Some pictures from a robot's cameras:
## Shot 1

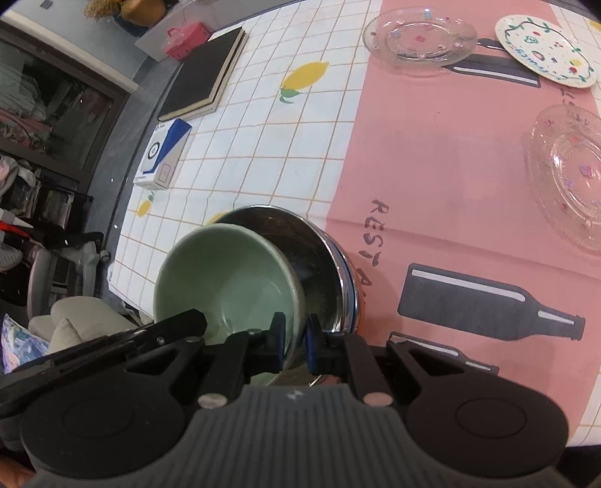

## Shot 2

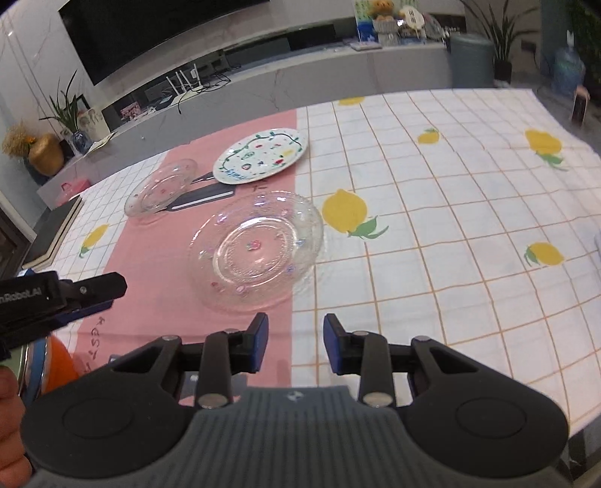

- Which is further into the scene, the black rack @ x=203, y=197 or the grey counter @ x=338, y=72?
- The grey counter
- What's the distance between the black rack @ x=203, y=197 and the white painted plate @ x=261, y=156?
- 10.8 cm
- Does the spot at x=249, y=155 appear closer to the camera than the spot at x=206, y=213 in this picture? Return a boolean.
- False
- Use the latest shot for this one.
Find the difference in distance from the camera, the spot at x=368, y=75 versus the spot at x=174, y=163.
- 78.5 cm
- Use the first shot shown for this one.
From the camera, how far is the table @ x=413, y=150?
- 24.1 cm
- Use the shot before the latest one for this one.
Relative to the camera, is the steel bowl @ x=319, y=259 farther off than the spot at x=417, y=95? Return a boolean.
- False
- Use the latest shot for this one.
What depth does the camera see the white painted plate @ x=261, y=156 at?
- 41.1 cm
